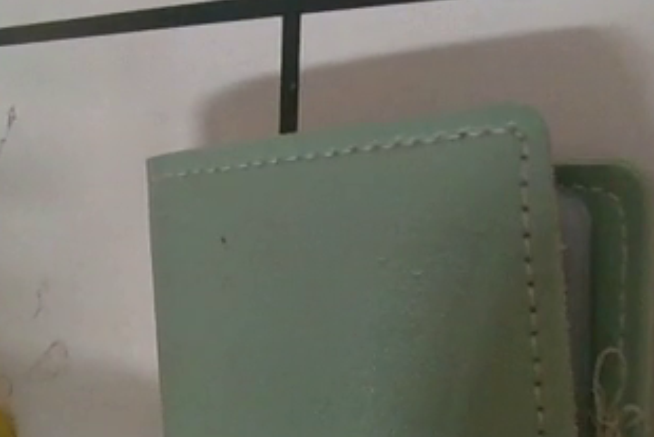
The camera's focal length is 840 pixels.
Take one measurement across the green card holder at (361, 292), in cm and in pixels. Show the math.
Real size ≈ 7.0 cm
Edge pixels: (163, 390), (651, 355)
Size in pixels = √((651 − 163)² + (390 − 355)²) = 489 px
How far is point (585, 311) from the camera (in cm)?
10.7
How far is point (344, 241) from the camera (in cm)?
10.8
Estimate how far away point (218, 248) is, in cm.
12.0
